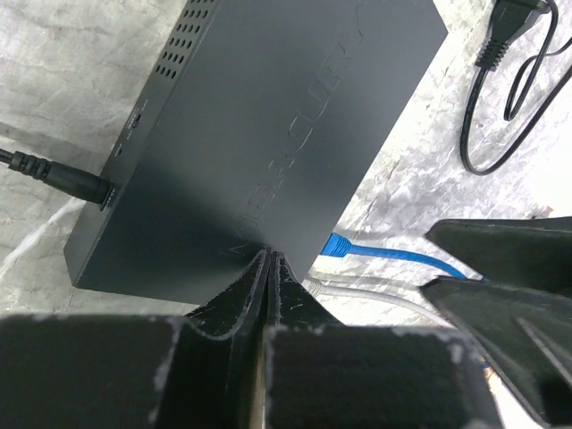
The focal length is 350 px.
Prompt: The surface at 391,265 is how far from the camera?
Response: 10.9in

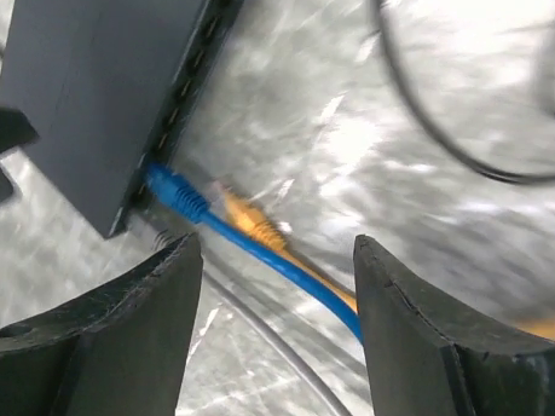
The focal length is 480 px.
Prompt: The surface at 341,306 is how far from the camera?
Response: 7.1in

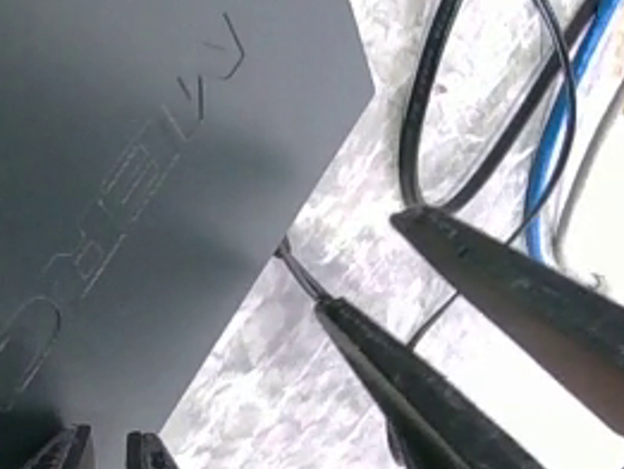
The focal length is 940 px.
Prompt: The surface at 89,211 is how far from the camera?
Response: 4.9in

